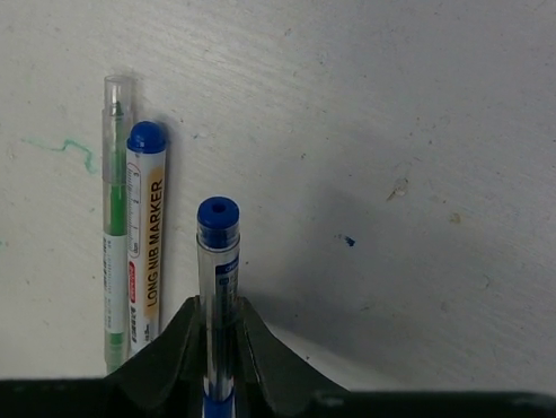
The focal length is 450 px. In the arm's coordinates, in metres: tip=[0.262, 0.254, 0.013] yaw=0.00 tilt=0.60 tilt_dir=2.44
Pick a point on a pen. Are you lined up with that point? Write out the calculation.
Pen: at (116, 86)
Going straight down, the gripper lands at: (221, 277)
Gap right in the image ≈ -0.031 m
Gap up in the image ≈ 0.062 m
Image right, in the arm's axes = (cos(yaw), sin(yaw)) = (cos(0.00), sin(0.00)) = (1.000, 0.000)
Image up, in the arm's axes = (-sin(yaw), cos(yaw)) = (0.000, 1.000)
Move = gap right · image right + gap up · image up = -0.031 · (1.000, 0.000) + 0.062 · (0.000, 1.000) = (-0.031, 0.062) m
Goal = tip + move = (0.262, 0.254) + (-0.031, 0.062) = (0.231, 0.316) m
Distance to move = √((-0.031)² + 0.062²) = 0.069 m
Lined up (within 0.02 m)? 0.069 ≥ 0.02, so no
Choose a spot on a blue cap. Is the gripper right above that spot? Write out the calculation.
Blue cap: at (147, 139)
Going straight down, the gripper lands at: (221, 277)
Gap right in the image ≈ -0.020 m
Gap up in the image ≈ 0.048 m
Image right, in the arm's axes = (cos(yaw), sin(yaw)) = (cos(0.00), sin(0.00)) = (1.000, 0.000)
Image up, in the arm's axes = (-sin(yaw), cos(yaw)) = (0.000, 1.000)
Move = gap right · image right + gap up · image up = -0.020 · (1.000, 0.000) + 0.048 · (0.000, 1.000) = (-0.020, 0.048) m
Goal = tip + move = (0.262, 0.254) + (-0.020, 0.048) = (0.242, 0.302) m
Distance to move = √((-0.020)² + 0.048²) = 0.052 m
Lined up (within 0.02 m)? 0.052 ≥ 0.02, so no
